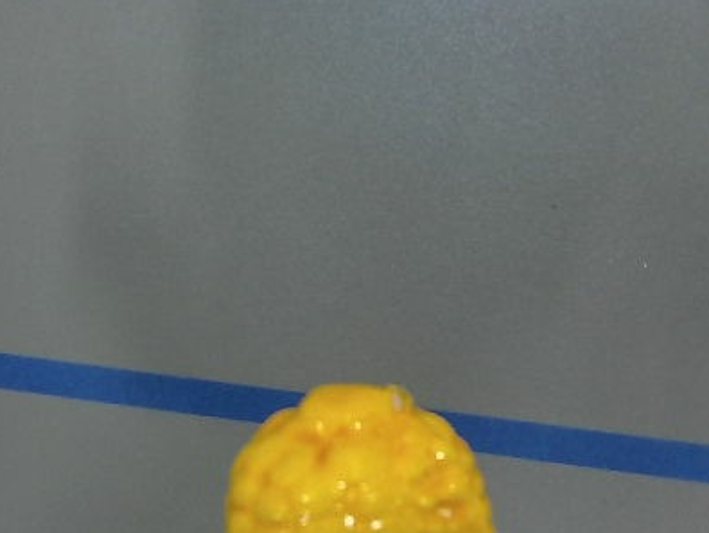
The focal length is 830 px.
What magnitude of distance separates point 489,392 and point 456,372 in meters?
0.010

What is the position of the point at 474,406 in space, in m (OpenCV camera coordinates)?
(0.033, 0.038, 0.229)

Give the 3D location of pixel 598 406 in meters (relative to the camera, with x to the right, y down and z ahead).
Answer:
(0.065, 0.038, 0.229)

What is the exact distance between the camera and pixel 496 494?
0.752 feet

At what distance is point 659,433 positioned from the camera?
22.9 centimetres

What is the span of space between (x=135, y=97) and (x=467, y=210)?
9.8cm

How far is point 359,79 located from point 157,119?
0.189 feet

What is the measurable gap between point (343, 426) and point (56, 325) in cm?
11.7

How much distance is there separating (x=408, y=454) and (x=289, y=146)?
0.362 feet

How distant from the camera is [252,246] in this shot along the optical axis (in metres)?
0.229

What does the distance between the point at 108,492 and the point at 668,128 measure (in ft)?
0.602

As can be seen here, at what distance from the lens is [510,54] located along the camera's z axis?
0.228 meters

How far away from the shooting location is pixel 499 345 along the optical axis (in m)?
0.229

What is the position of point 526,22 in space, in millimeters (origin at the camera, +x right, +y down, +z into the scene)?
(46, -66, 228)

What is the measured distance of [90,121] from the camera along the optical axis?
22.9 cm

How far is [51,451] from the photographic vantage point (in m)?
0.230

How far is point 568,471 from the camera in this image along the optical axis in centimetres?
22.9

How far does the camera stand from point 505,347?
229mm
